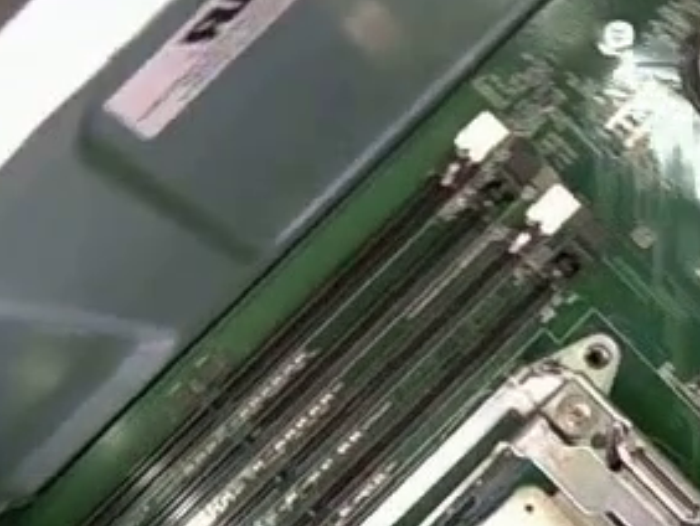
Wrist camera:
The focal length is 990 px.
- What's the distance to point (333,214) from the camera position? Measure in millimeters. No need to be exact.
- About 216 mm
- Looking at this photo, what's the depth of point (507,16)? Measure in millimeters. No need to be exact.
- About 212 mm
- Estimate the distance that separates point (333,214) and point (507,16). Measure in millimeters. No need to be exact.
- About 56 mm
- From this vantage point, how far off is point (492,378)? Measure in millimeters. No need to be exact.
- About 210 mm
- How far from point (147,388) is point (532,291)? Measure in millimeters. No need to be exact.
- About 87 mm
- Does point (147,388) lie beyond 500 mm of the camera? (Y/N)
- N
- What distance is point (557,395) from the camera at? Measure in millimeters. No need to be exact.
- About 204 mm
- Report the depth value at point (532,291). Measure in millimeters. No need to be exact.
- About 207 mm
